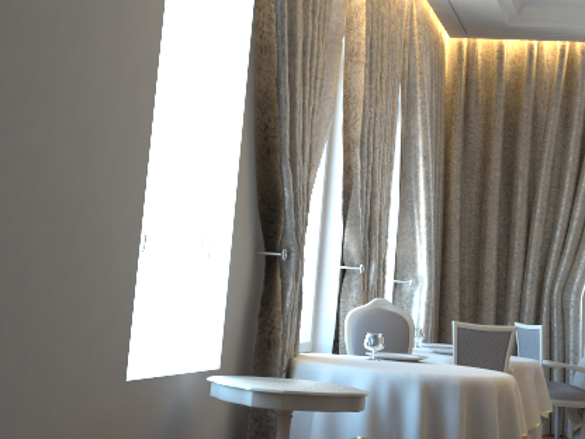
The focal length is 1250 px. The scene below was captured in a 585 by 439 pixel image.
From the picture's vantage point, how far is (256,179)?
7.50 metres

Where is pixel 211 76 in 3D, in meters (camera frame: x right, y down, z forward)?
(-0.47, -0.83, 7.21)

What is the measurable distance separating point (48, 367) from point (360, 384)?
2588 millimetres

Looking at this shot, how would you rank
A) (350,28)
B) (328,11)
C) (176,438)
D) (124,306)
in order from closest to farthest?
(124,306) → (176,438) → (328,11) → (350,28)

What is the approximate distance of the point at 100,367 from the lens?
17.9ft

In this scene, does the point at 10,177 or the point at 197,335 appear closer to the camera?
the point at 10,177

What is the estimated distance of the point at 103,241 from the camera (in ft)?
17.6

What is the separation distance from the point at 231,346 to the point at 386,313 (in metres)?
2.01

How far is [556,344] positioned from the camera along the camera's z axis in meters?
12.7

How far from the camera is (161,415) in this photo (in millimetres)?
6223

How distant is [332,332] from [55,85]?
5.34m

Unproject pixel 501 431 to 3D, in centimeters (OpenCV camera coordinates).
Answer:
(123, 124, 744)

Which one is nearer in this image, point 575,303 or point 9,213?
point 9,213

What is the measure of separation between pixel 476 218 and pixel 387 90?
350cm

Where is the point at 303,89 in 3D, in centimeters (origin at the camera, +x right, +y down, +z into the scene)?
(7, -81, 770)

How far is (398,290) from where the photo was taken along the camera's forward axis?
1221cm

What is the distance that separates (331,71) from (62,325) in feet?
13.1

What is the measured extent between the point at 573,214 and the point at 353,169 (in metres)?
4.03

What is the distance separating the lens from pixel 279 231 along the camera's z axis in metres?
7.54

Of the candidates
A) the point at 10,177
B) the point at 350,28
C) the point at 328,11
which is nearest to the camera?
the point at 10,177

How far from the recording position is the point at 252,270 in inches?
297

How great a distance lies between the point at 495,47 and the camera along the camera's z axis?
13.3 metres

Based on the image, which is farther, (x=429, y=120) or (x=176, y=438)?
(x=429, y=120)
